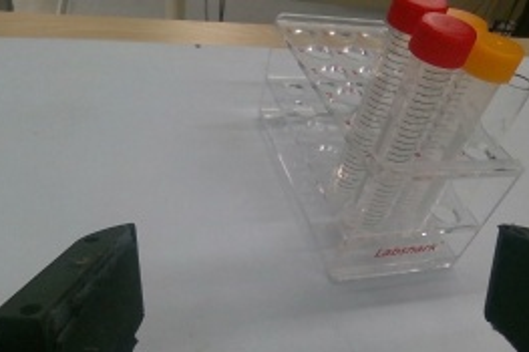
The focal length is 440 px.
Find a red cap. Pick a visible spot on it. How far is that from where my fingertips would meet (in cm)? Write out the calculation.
Where the fingertips would meet: pixel (308, 249), depth ≈ 11.2 cm
Red cap: pixel (443, 41), depth ≈ 14.6 cm
Ahead = object depth - fingertip depth = 14.6 - 11.2 = 3.4 cm
Right of the fingertips ≈ 4.9 cm
Down from the fingertips ≈ -6.9 cm
Straight-line distance = √(ahead² + right² + down²) = √(3.4² + 4.9² + (-6.9)²) = 9.1 cm
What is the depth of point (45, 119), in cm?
28.3
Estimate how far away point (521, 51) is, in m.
0.161
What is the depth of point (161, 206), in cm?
24.7
